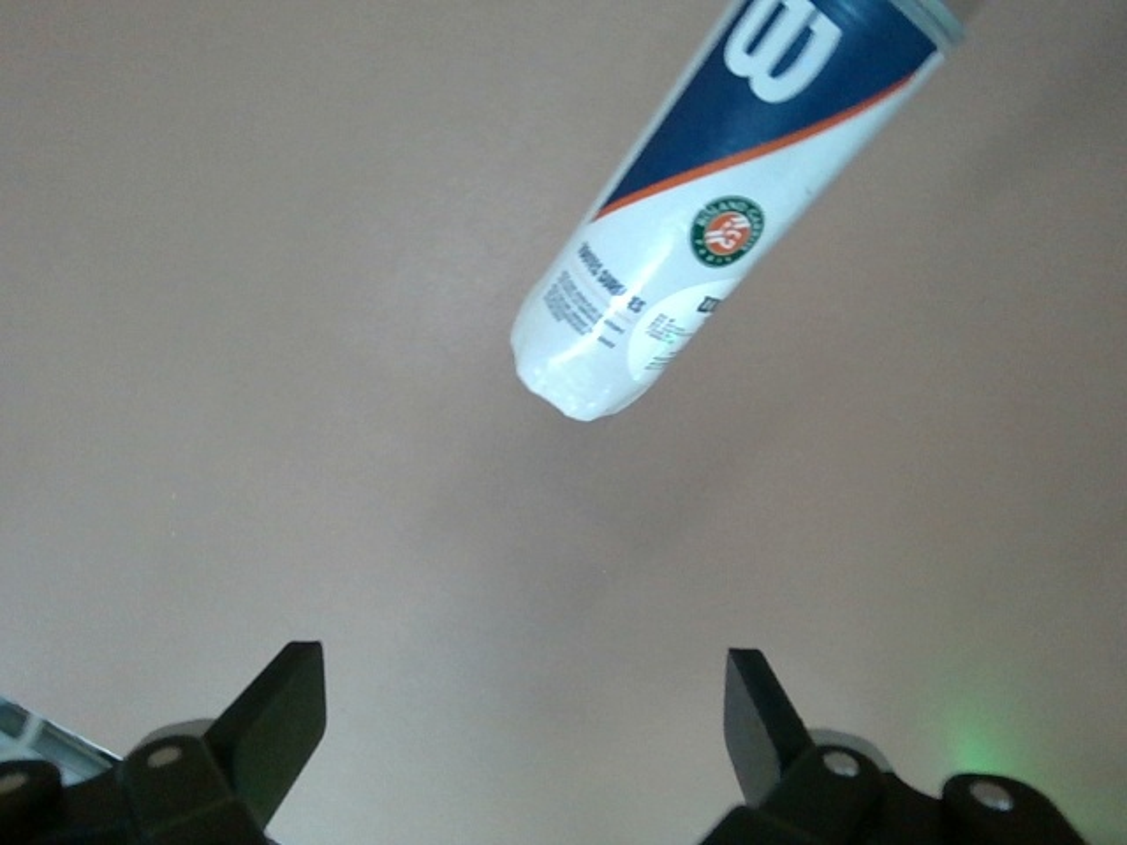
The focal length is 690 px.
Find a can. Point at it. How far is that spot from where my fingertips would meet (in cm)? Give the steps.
Where the fingertips would meet: at (526, 687), depth: about 16.4 cm
Can: at (793, 83), depth: about 22.8 cm
Forward = object depth - fingertip depth = 22.8 - 16.4 = 6.4 cm
Right of the fingertips: about 8.6 cm
Down from the fingertips: about -17.9 cm
Total distance = sqrt(forward^2 + right^2 + down^2) = sqrt(6.4^2 + 8.6^2 + (-17.9)^2) = 20.9 cm
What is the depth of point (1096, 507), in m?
0.37
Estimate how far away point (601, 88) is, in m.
0.31
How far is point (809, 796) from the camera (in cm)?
9.7
